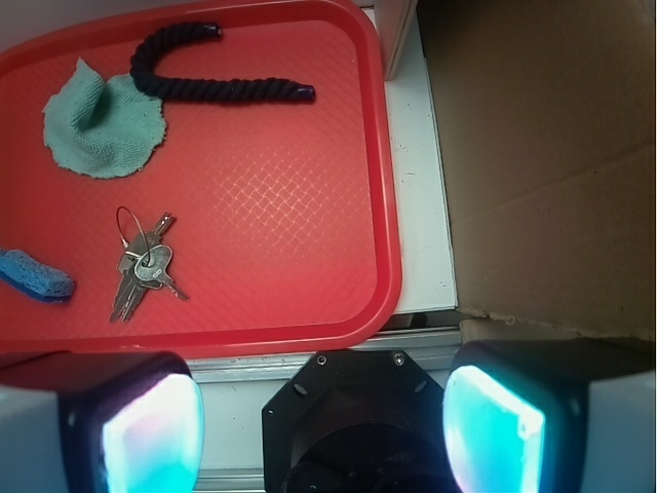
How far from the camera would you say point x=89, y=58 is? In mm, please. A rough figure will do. 297
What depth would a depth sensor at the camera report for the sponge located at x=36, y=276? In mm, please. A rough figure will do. 259
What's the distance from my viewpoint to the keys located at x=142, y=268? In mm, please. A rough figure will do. 279
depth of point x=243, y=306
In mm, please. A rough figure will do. 279
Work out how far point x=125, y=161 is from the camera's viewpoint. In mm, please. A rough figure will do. 284
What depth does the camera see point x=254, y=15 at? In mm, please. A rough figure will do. 293
